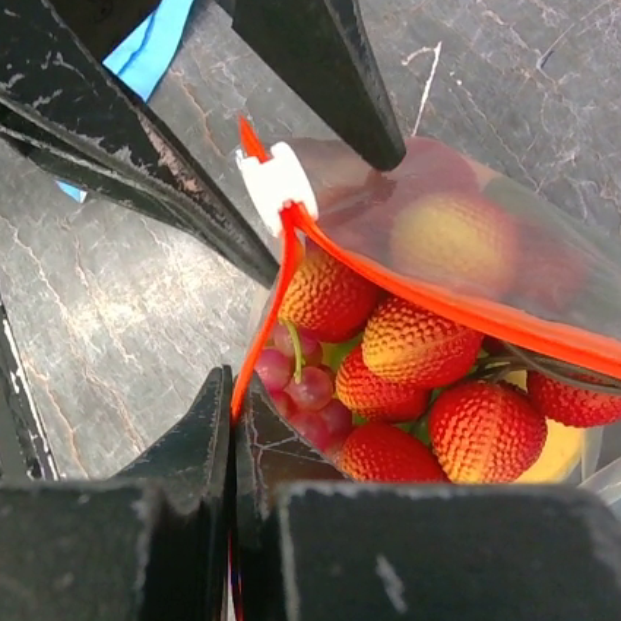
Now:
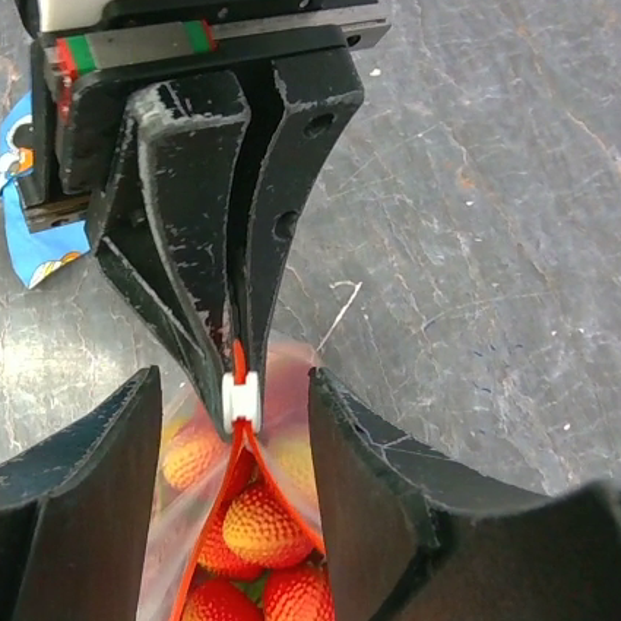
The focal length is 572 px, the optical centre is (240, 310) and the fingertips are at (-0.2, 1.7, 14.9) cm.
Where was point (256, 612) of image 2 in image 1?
[424, 449]
